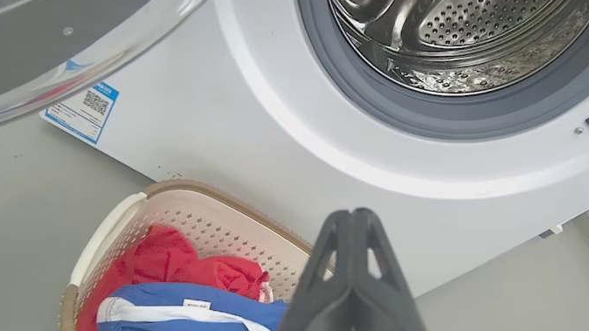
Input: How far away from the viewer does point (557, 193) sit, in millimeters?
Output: 482 millimeters
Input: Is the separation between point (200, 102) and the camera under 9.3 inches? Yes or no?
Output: no
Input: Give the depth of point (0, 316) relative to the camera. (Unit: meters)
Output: 0.479 meters
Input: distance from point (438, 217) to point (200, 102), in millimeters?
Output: 332 millimeters
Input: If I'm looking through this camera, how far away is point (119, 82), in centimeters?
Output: 53.5 centimeters
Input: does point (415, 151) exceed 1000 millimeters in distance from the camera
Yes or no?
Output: no
